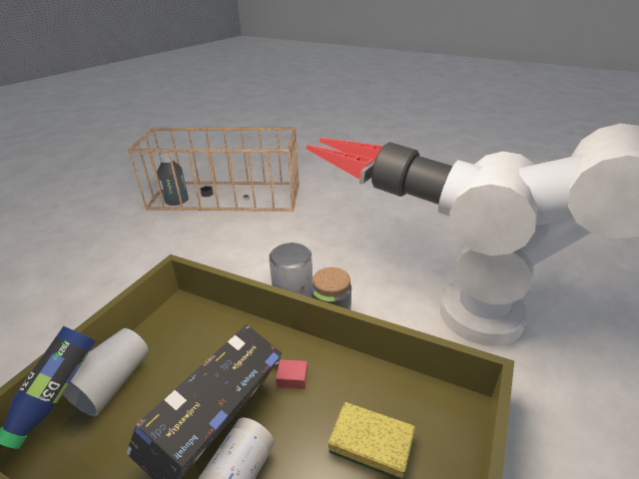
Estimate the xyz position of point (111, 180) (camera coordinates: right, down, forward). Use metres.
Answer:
(-0.611, -0.174, 1.213)

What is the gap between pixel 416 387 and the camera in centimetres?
60.8

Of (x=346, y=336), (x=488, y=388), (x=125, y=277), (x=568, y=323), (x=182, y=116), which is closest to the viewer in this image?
(x=488, y=388)

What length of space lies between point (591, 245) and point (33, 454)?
1.06 m

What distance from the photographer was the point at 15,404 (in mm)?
485

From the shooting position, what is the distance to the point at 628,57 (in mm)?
2141

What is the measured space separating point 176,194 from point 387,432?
79.3 centimetres

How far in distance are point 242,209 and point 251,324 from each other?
1.319ft

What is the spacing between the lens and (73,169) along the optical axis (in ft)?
4.21

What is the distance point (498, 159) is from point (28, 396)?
67.2 centimetres

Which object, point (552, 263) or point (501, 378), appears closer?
point (501, 378)

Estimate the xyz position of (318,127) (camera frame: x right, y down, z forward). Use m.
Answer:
(-0.006, -0.422, 1.553)

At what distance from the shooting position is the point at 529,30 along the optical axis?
7.609ft

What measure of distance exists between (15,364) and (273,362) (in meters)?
0.44

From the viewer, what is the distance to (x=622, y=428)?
553 millimetres

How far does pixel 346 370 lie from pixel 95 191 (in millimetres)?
913

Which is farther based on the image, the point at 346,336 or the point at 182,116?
the point at 182,116

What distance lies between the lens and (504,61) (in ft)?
7.95

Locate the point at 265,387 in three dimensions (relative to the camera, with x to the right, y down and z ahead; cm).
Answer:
(-8.1, 22.0, 61.4)

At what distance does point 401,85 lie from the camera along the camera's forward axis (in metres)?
2.03

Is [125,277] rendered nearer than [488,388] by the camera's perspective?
No

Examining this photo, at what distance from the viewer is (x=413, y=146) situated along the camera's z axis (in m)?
1.38

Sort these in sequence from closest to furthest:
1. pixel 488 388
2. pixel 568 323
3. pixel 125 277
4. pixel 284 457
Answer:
1. pixel 284 457
2. pixel 488 388
3. pixel 568 323
4. pixel 125 277
